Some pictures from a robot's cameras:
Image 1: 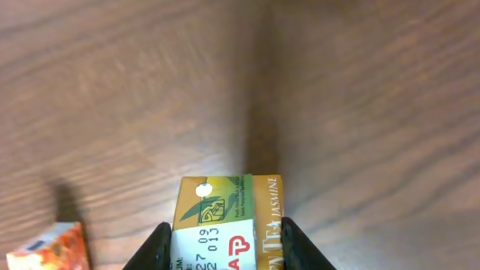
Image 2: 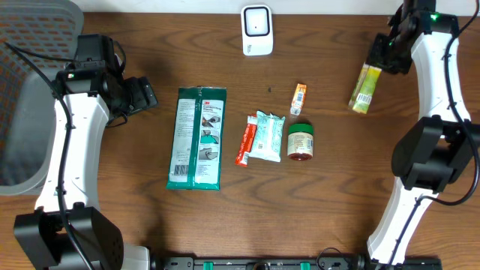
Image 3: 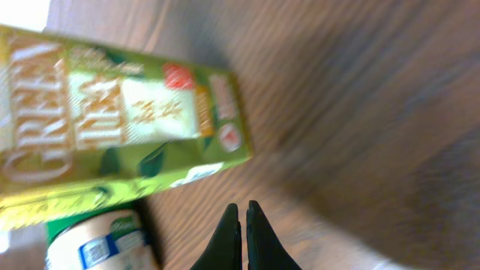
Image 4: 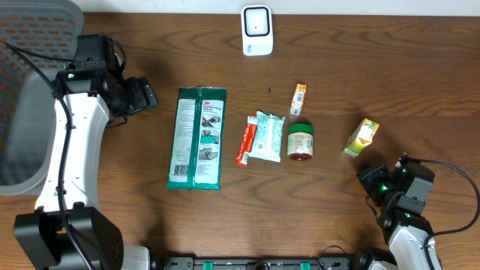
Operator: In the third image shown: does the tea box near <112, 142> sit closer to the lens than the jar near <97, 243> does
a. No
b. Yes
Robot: b
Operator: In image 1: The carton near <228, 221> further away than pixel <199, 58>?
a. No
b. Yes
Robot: a
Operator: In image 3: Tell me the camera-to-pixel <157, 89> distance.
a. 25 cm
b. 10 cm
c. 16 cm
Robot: b
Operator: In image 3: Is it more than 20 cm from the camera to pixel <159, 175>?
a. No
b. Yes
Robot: a
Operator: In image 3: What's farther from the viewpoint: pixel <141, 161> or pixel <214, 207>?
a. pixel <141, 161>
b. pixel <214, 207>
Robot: b
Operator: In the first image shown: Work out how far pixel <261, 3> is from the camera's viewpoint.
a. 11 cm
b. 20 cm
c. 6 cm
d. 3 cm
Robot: b
